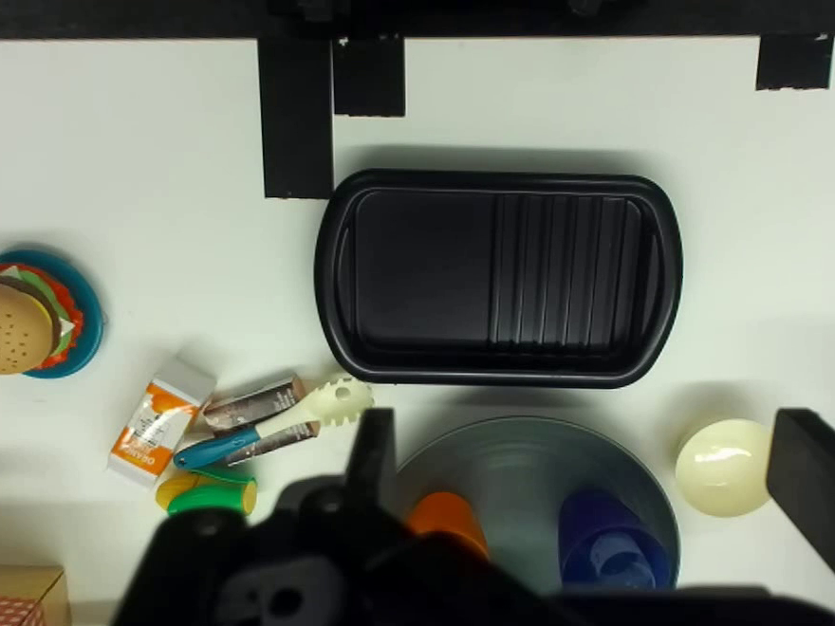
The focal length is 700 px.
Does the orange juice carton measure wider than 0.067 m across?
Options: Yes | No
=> No
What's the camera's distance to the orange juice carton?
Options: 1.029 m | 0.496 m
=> 0.496 m
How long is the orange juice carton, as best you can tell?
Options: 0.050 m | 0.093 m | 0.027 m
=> 0.093 m
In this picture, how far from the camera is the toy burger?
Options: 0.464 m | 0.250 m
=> 0.464 m
